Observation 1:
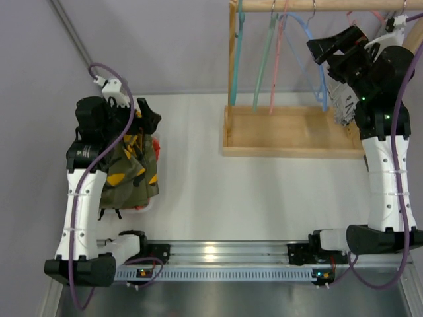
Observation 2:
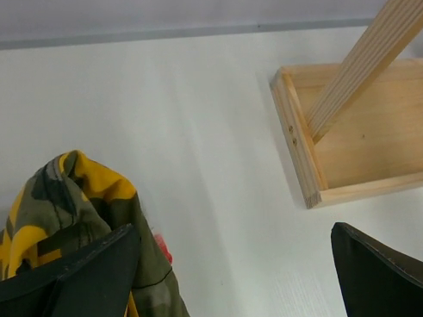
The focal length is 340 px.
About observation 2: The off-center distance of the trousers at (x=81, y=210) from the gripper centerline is 83 millimetres to the left.
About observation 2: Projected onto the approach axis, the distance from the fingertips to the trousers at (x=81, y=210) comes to 27 millimetres.
